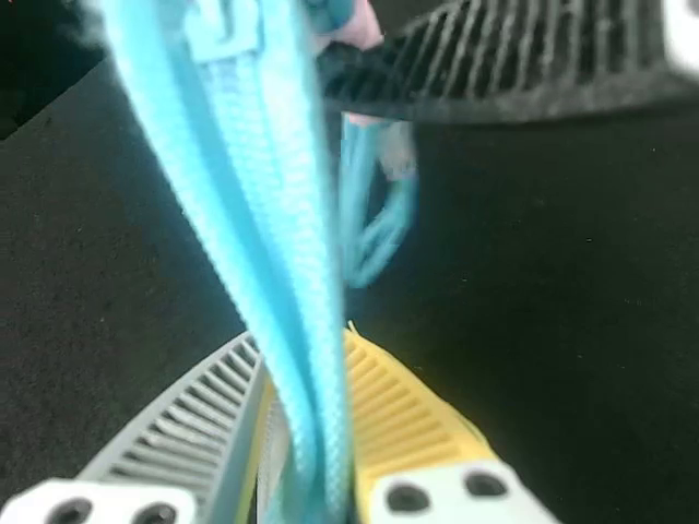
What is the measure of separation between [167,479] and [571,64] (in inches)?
3.74

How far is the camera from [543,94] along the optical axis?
0.082 meters

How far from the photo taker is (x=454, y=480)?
0.084 metres

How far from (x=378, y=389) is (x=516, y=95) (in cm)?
6.9

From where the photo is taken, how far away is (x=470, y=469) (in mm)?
86

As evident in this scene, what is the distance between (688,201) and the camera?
24.6 centimetres

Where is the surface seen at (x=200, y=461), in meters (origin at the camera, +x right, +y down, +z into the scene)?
(-0.025, 0.037, 0.091)

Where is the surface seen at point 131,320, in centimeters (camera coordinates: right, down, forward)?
(-13.2, 4.1, 32.0)

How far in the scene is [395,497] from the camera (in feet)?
0.272

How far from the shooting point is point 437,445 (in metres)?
0.096

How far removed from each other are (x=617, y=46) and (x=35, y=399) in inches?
13.87

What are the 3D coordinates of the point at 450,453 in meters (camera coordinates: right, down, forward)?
(0.021, 0.037, 0.093)

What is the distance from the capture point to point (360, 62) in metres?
0.118

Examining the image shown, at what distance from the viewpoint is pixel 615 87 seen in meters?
0.072

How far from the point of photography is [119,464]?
8.4 centimetres
